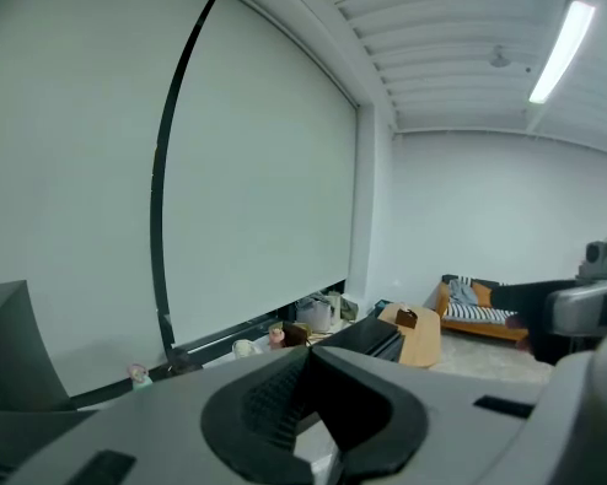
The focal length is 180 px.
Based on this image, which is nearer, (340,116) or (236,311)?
(236,311)

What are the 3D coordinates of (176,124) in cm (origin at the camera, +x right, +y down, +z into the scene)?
(-51.4, -48.6, 60.7)

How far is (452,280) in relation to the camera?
2112 mm

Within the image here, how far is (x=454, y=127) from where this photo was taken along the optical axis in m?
2.028

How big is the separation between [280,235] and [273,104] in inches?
31.83

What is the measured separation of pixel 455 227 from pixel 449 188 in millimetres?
583

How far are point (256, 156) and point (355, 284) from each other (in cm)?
165.5

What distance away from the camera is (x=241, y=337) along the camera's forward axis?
112.8 cm

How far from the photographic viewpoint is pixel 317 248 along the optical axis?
58.32 inches

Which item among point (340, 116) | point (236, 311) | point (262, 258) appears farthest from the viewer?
point (340, 116)

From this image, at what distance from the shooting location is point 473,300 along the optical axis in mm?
1704

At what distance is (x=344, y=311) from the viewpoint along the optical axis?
60.04 inches

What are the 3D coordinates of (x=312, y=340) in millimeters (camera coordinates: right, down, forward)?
(61, 671, 1164)

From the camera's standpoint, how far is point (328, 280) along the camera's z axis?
5.481 ft

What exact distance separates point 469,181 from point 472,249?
1.000 meters

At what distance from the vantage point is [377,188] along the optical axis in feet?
6.537

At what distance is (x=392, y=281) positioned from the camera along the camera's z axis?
2708mm

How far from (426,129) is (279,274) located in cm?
296.3

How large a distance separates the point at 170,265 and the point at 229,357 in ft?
2.120

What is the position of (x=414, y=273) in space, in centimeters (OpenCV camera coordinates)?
(169.6, 45.4, 254.4)

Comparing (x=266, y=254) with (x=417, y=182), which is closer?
(x=266, y=254)

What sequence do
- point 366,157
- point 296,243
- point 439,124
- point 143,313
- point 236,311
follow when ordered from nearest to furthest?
point 143,313 → point 236,311 → point 296,243 → point 366,157 → point 439,124

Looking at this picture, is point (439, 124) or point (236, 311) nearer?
point (236, 311)
